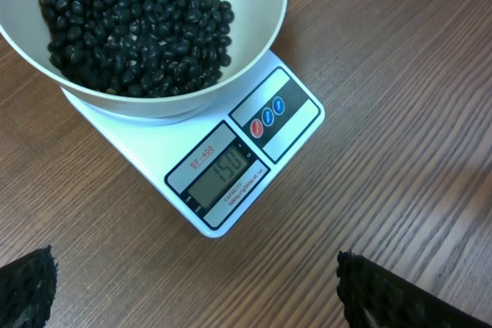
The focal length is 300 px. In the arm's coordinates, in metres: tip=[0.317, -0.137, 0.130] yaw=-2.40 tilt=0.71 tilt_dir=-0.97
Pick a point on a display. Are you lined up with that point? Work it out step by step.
Display: at (228, 167)
Where the gripper would land if lowered straight down: (180, 249)
Offset right in the picture ≈ 0.035 m
Offset up in the picture ≈ 0.062 m
Picture right, in the arm's axes = (cos(yaw), sin(yaw)) = (cos(-2.40), sin(-2.40)) = (-0.737, -0.675)
Picture up, in the arm's axes = (-sin(yaw), cos(yaw)) = (0.675, -0.737)
Move = offset right · picture right + offset up · picture up = 0.035 · (-0.737, -0.675) + 0.062 · (0.675, -0.737) = (0.016, -0.069) m
Goal = tip + move = (0.317, -0.137) + (0.016, -0.069) = (0.333, -0.206) m
Distance to move = √(0.016² + (-0.069)²) = 0.071 m
Lined up (within 0.02 m)? 0.071 ≥ 0.02, so no
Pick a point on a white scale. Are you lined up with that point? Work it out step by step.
White scale: at (212, 158)
Where the gripper would land if lowered straight down: (180, 249)
Offset right in the picture ≈ 0.022 m
Offset up in the picture ≈ 0.068 m
Picture right, in the arm's axes = (cos(yaw), sin(yaw)) = (cos(-2.40), sin(-2.40)) = (-0.737, -0.675)
Picture up, in the arm's axes = (-sin(yaw), cos(yaw)) = (0.675, -0.737)
Move = offset right · picture right + offset up · picture up = 0.022 · (-0.737, -0.675) + 0.068 · (0.675, -0.737) = (0.030, -0.065) m
Goal = tip + move = (0.317, -0.137) + (0.030, -0.065) = (0.347, -0.202) m
Distance to move = √(0.030² + (-0.065)²) = 0.072 m
Lined up (within 0.02 m)? 0.072 ≥ 0.02, so no
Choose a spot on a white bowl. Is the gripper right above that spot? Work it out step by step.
White bowl: at (12, 6)
Where the gripper would land if lowered straight down: (180, 249)
Offset right in the picture ≈ -0.102 m
Offset up in the picture ≈ 0.133 m
Picture right, in the arm's axes = (cos(yaw), sin(yaw)) = (cos(-2.40), sin(-2.40)) = (-0.737, -0.675)
Picture up, in the arm's axes = (-sin(yaw), cos(yaw)) = (0.675, -0.737)
Move = offset right · picture right + offset up · picture up = -0.102 · (-0.737, -0.675) + 0.133 · (0.675, -0.737) = (0.165, -0.029) m
Goal = tip + move = (0.317, -0.137) + (0.165, -0.029) = (0.482, -0.166) m
Distance to move = √(0.165² + (-0.029)²) = 0.168 m
Lined up (within 0.02 m)? 0.168 ≥ 0.02, so no
